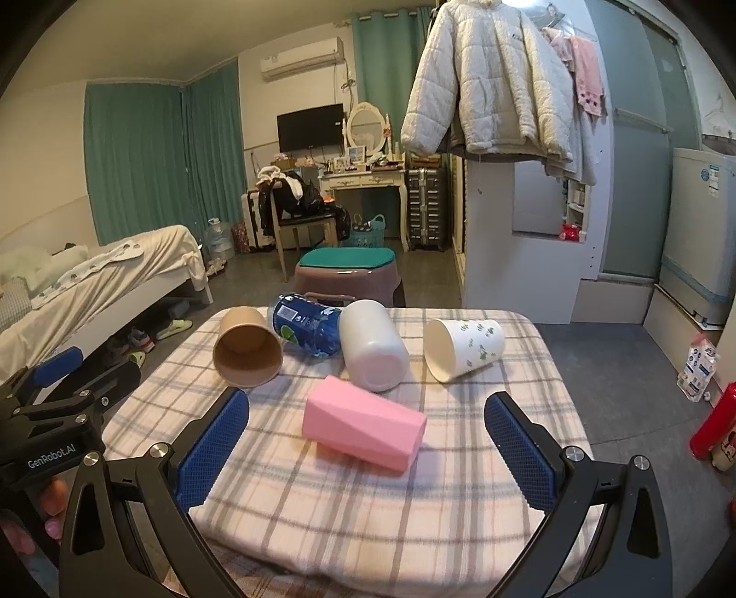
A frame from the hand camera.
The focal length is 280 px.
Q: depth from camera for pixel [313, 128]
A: about 2377 millimetres
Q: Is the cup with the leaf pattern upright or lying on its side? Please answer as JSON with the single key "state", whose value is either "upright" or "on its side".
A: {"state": "on its side"}
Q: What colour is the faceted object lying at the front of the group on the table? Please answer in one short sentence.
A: The faceted object is pink.
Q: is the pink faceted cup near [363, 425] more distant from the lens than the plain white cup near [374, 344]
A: nope
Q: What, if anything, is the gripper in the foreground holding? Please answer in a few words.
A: Nothing; it is empty.
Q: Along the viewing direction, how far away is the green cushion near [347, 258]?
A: about 886 millimetres
